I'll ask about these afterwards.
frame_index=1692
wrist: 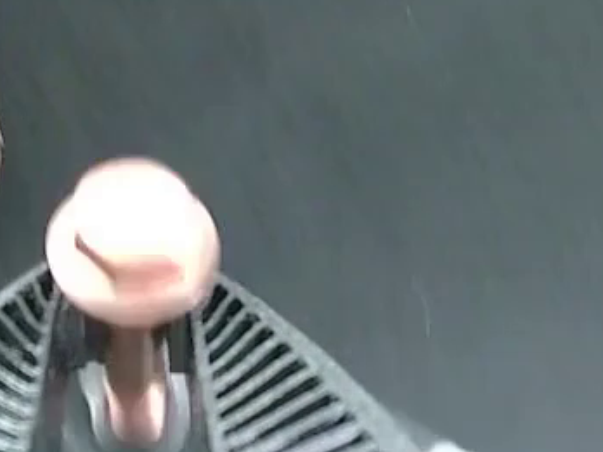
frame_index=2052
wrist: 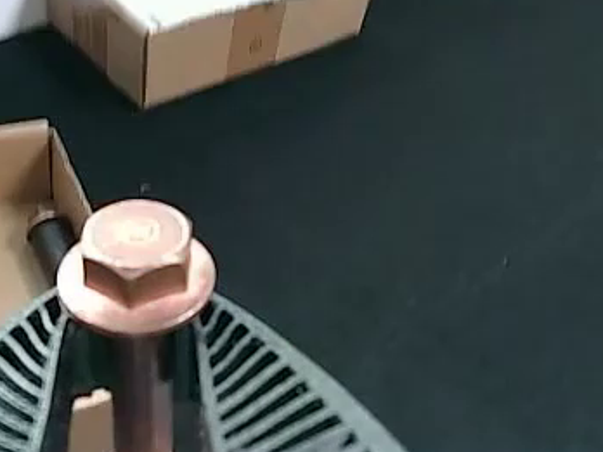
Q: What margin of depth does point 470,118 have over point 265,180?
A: Approximately 10 cm.
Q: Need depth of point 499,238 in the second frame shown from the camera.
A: Approximately 44 cm.
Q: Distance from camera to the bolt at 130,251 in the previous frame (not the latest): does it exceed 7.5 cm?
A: Yes.
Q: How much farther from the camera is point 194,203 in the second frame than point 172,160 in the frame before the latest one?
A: 11 cm.
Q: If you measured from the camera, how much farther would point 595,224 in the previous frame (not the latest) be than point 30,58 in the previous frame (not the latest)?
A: Approximately 12 cm.
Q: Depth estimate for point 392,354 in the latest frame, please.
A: Approximately 36 cm.
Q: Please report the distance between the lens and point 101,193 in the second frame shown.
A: Approximately 38 cm.
